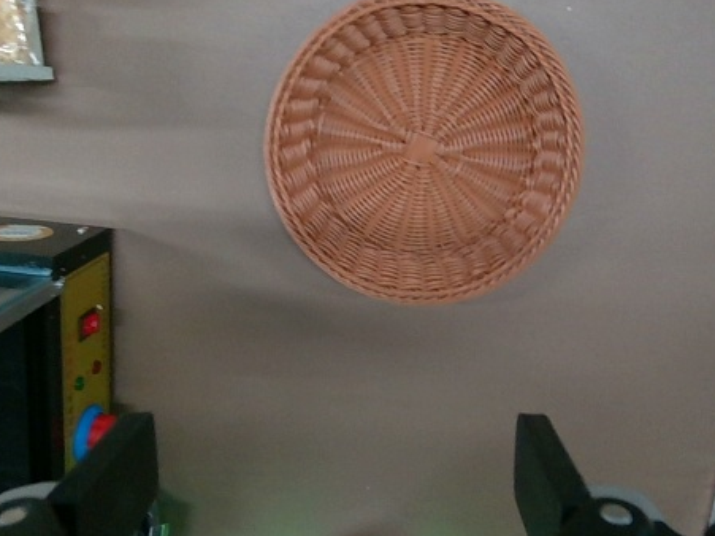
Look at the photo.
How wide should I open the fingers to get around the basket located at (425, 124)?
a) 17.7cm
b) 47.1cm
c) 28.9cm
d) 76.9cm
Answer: c
